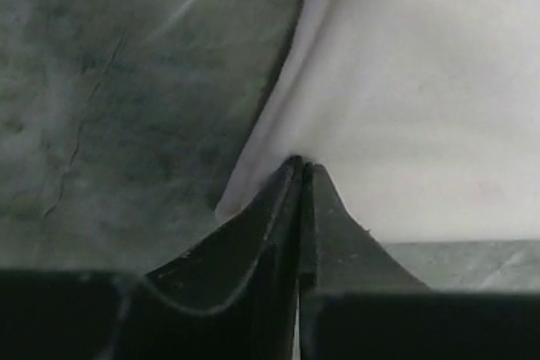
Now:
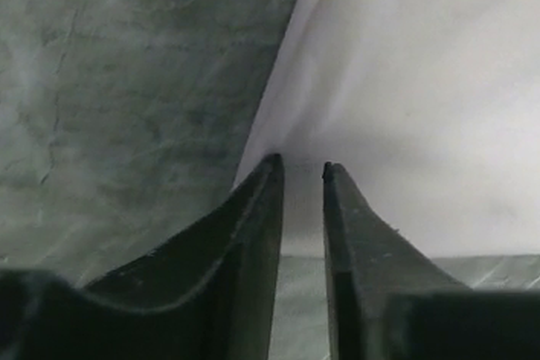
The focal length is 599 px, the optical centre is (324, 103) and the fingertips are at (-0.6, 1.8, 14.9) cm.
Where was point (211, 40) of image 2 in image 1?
[236, 82]
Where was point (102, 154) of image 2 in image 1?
[112, 190]
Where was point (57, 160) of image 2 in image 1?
[66, 193]
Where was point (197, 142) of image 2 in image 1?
[203, 183]
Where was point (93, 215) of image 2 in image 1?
[88, 254]
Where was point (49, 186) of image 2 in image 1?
[51, 220]
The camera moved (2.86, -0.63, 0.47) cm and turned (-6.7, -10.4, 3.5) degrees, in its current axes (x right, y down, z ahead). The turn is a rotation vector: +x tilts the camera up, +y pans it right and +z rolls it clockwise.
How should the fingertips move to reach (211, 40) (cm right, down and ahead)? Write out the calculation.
Match in image 1: (236, 82)
Lens distortion: small
Without the rotation = (236, 82) rotated by (6.7, 10.4, -3.5) degrees = (342, 14)
Disparity in x = 342 - 211 = 131 px
Pixels from centre = 342 - 324 = 18 px
Depth = (focal length · move right - pixels from centre · move ahead) / disparity = (599 · 2.86 - 18 · 0.47) / 131 = (1713.14 - 8.46) / 131 = 1704.68 / 131 = 13.0 cm
Right of the camera = (x - centre x) · depth / focal length = (211 - 324) · 13.0 / 599 = -2.5 cm
Down from the camera = (y - centre y) · depth / focal length = (40 - 103) · 13.0 / 599 = -1.4 cm
Offset = (right, down, depth) - fingertips = (-2.5, -1.4, 13.0) - (-0.6, 1.8, 14.9) = (-1.9, -3.2, -1.9) cm
Is that point where the fingertips would close? no
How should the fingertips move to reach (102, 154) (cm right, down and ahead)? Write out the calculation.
Match in image 1: (112, 190)
Lens distortion: small
Without the rotation = (112, 190) rotated by (6.7, 10.4, -3.5) degrees = (233, 126)
Disparity in x = 233 - 102 = 131 px
Pixels from centre = 233 - 324 = -91 px
Depth = (focal length · move right - pixels from centre · move ahead) / disparity = (599 · 2.86 - (-91) · 0.47) / 131 = (1713.14 - (-42.77)) / 131 = 1755.91 / 131 = 13.4 cm
Right of the camera = (x - centre x) · depth / focal length = (102 - 324) · 13.4 / 599 = -5.0 cm
Down from the camera = (y - centre y) · depth / focal length = (154 - 103) · 13.4 / 599 = 1.1 cm
Offset = (right, down, depth) - fingertips = (-5.0, 1.1, 13.4) - (-0.6, 1.8, 14.9) = (-4.4, -0.7, -1.5) cm
Is that point where the fingertips would close? maybe
